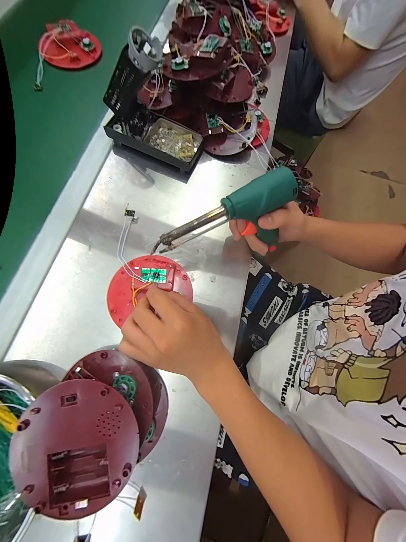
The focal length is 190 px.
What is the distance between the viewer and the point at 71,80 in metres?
0.419

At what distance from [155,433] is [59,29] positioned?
0.756 metres

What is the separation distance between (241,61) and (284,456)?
0.626 meters

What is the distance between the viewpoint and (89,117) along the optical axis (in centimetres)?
50.2

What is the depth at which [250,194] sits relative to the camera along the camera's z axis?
0.217 meters

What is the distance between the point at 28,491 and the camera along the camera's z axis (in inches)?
7.08

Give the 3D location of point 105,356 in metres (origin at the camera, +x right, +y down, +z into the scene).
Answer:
(-0.121, 0.106, 0.234)

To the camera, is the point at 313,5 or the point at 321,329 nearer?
the point at 321,329

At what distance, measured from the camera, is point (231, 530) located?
0.657 m

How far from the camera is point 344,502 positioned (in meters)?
0.208

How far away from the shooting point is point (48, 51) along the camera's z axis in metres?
0.388

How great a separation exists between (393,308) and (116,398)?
13.57 inches

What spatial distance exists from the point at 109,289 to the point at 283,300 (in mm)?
356

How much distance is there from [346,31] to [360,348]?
2.656ft

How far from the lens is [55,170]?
22.56 inches

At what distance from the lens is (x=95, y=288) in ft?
0.917

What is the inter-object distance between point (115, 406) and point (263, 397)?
270 millimetres

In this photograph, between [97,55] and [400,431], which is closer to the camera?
[400,431]

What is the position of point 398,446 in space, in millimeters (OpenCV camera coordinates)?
(160, 143, 154)

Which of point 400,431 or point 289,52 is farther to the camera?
point 289,52

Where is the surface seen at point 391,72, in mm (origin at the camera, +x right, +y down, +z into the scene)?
(598, -629, 595)

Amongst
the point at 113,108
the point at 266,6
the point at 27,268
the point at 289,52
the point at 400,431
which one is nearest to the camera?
the point at 400,431

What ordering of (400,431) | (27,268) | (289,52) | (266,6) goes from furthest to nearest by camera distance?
(289,52)
(266,6)
(27,268)
(400,431)
